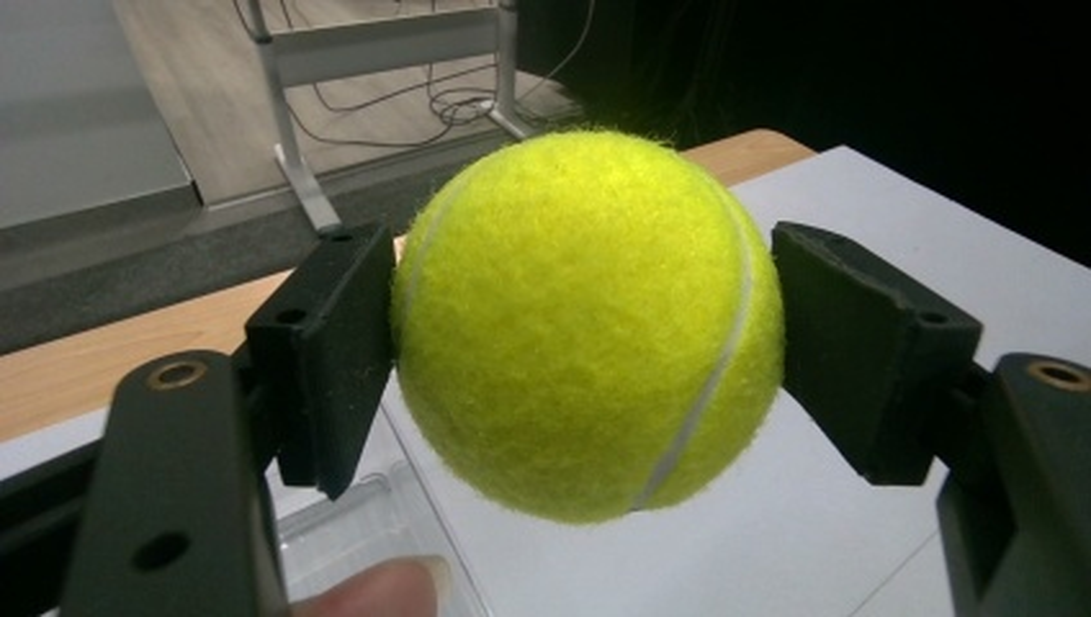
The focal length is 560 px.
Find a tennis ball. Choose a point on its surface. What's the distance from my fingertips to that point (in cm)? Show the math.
Where the fingertips would meet: at (570, 284), depth ≈ 10.8 cm
Tennis ball: at (587, 320), depth ≈ 8.4 cm
Forward = object depth - fingertip depth = 8.4 - 10.8 = -2.4 cm
Right of the fingertips ≈ 0.2 cm
Down from the fingertips ≈ 0.6 cm
Distance = √(forward² + right² + down²) = √((-2.4)² + 0.2² + 0.6²) = 2.5 cm
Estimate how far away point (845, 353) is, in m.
0.089
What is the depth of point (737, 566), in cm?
27.4
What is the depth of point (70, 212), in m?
1.426
